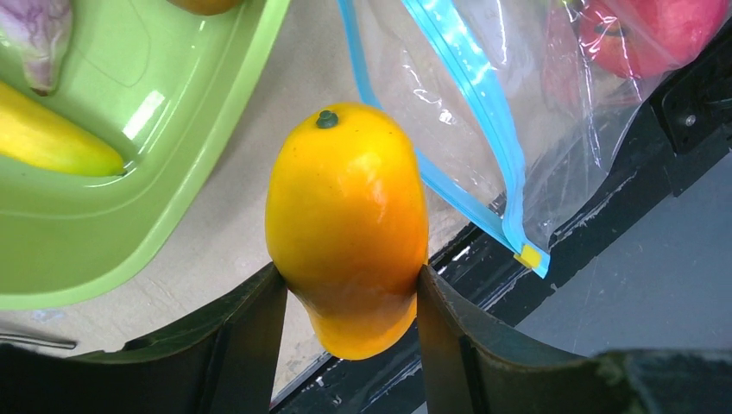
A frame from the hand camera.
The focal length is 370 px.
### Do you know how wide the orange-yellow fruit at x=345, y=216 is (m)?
0.057

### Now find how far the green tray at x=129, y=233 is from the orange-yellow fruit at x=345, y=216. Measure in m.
0.140

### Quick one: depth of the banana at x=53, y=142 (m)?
0.186

